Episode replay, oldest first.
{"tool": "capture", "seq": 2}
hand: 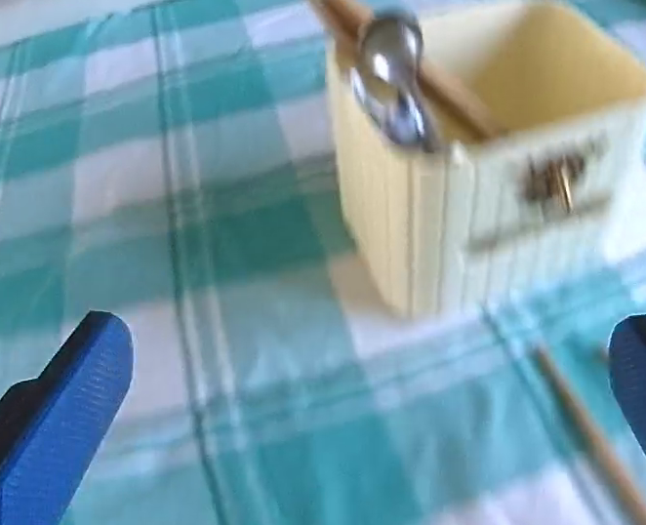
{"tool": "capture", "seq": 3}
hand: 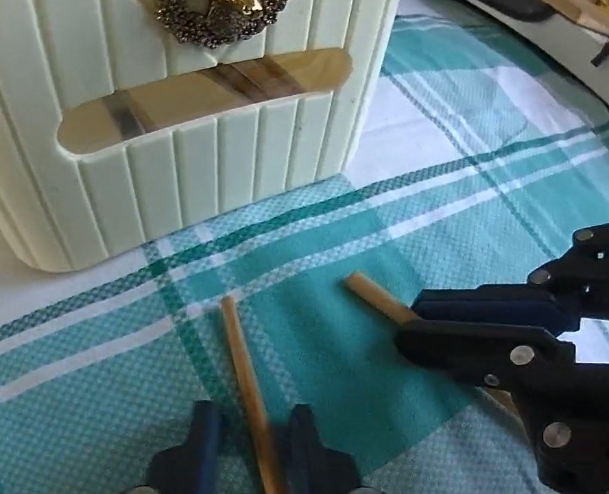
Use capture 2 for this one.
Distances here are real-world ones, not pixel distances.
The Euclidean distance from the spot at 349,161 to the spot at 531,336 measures 5.7 inches.
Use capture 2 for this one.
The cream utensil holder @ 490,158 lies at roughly 10.1 inches from the camera.
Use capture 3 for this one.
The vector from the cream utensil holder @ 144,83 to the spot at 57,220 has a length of 2.1 inches.
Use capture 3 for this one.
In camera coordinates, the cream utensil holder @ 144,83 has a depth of 4.0 inches.
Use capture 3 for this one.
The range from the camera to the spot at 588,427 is 3.0 inches.
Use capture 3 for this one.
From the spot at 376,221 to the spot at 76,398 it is 5.2 inches.
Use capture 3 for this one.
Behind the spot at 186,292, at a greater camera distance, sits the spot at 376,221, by 1.4 inches.
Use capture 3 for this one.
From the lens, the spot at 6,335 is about 4.7 inches away.
